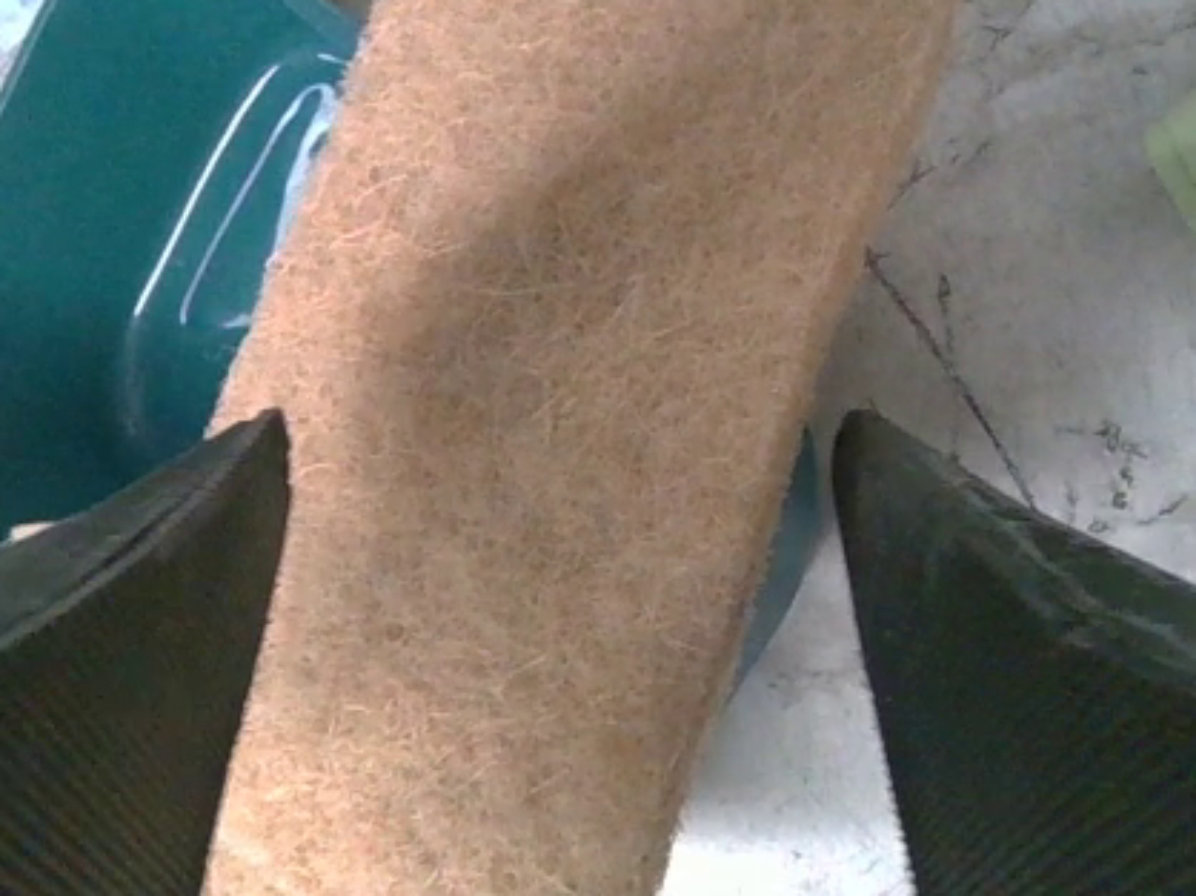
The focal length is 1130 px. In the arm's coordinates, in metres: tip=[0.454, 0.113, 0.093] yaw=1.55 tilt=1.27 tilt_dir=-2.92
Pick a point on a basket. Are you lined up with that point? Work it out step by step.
Basket: at (87, 279)
Going straight down, the gripper lands at: (535, 448)
Error right in the image ~ -0.212 m
Error up in the image ~ 0.083 m
Image right, in the arm's axes = (cos(yaw), sin(yaw)) = (cos(1.55), sin(1.55)) = (0.021, 1.000)
Image up, in the arm's axes = (-sin(yaw), cos(yaw)) = (-1.000, 0.021)
Move = error right * image right + error up * image up = -0.212 * (0.021, 1.000) + 0.083 * (-1.000, 0.021) = (-0.087, -0.210) m
Target = tip + move = (0.454, 0.113) + (-0.087, -0.210) = (0.367, -0.097) m
Distance to move = sqrt((-0.087)**2 + (-0.210)**2) = 0.227 m
Lined up (within 0.02 m)? 0.227 >= 0.02, so no
